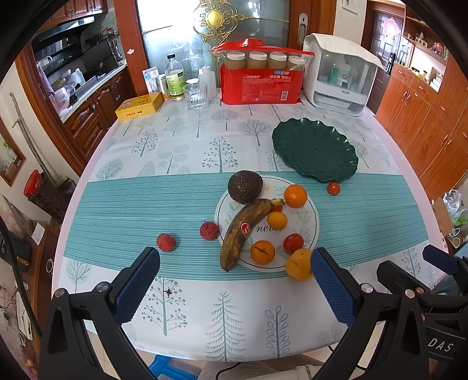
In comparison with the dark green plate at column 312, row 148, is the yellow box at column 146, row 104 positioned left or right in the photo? Left.
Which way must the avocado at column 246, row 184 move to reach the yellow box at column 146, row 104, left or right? Left.
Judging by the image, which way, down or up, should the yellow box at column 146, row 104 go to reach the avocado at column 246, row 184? Down.
